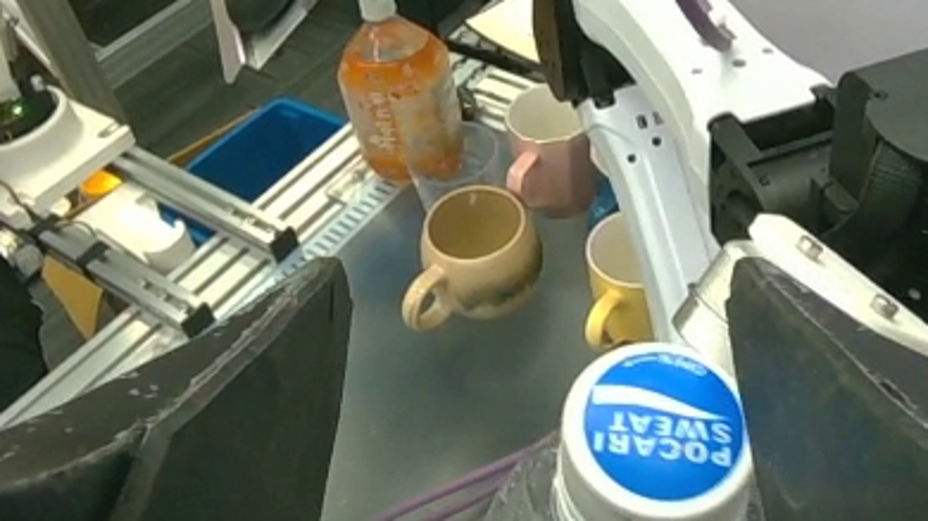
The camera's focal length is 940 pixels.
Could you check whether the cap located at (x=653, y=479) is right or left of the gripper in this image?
right
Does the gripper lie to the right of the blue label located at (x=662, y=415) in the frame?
no
